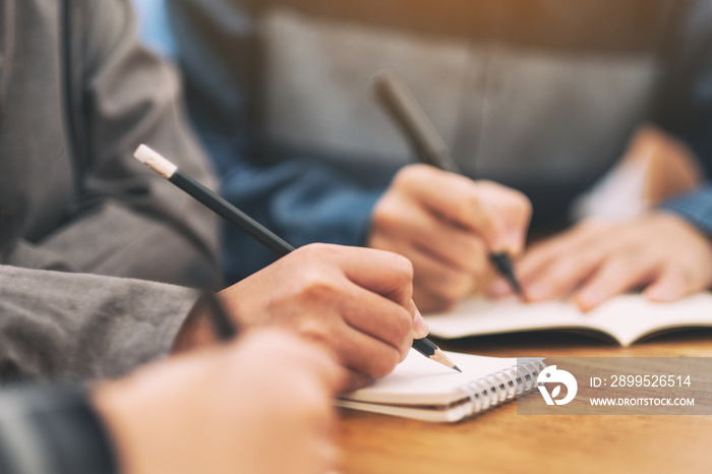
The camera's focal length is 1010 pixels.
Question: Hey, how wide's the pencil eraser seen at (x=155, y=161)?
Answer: 0.8 centimetres

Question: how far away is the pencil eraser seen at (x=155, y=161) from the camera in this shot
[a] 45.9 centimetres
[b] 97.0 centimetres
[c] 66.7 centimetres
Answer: a

